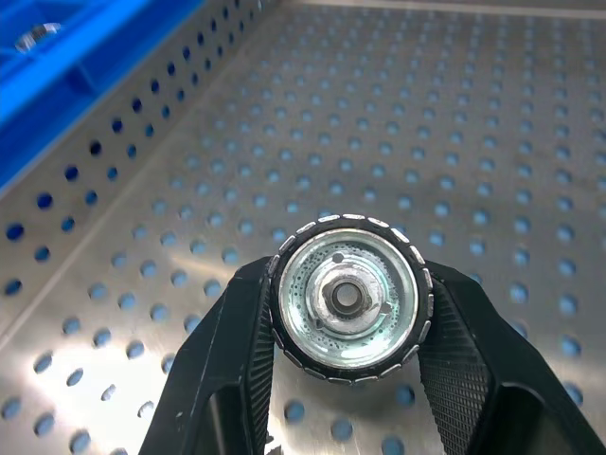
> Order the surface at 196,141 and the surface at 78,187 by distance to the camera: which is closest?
The surface at 78,187, I think.
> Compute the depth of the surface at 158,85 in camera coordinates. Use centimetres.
It's about 20 cm away.
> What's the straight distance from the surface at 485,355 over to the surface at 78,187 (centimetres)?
About 17 cm apart.
